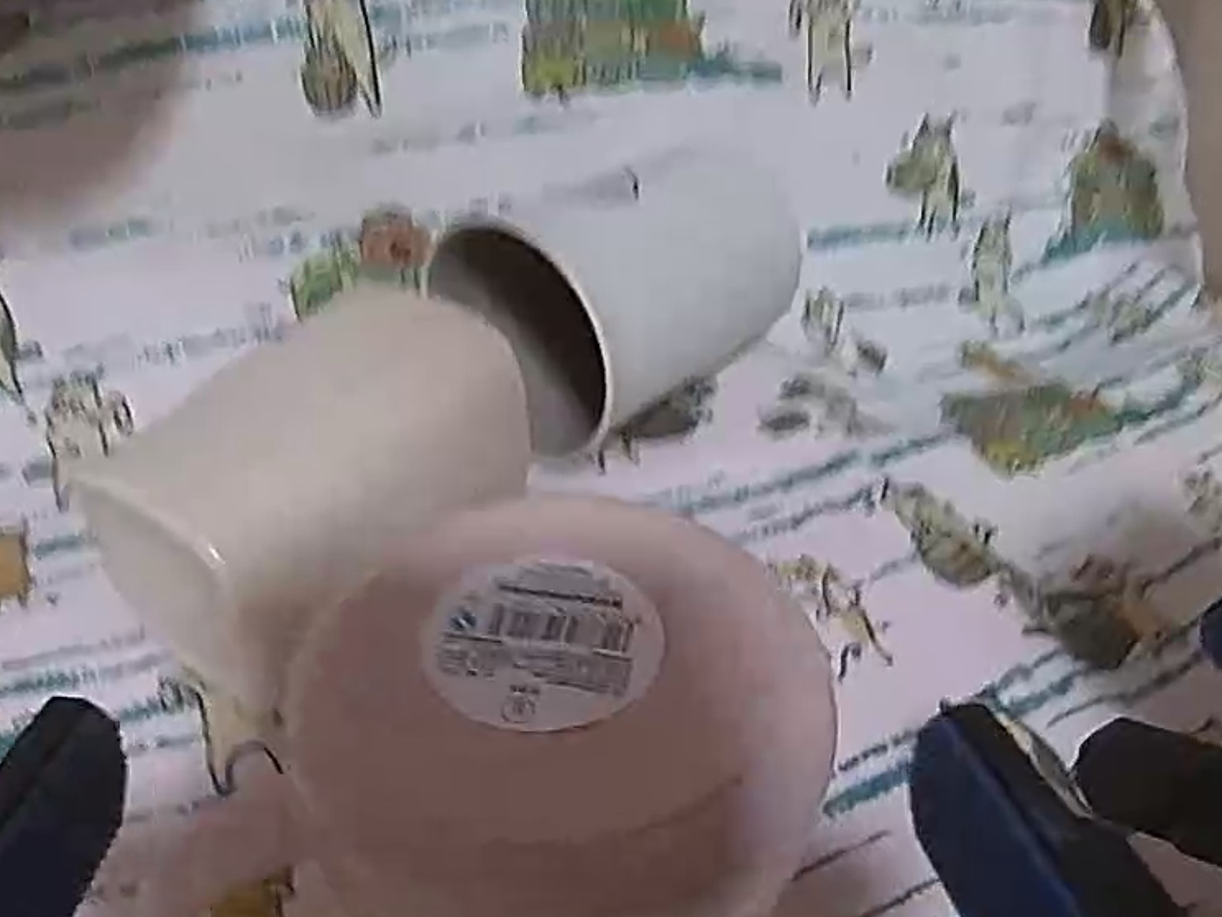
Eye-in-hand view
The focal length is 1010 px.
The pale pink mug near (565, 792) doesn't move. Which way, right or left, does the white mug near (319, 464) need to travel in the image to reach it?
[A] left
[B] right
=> B
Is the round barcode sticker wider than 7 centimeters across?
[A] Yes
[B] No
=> B
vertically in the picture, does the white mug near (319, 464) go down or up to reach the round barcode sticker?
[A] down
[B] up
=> A
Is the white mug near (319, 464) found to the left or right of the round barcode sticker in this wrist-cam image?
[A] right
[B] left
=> B
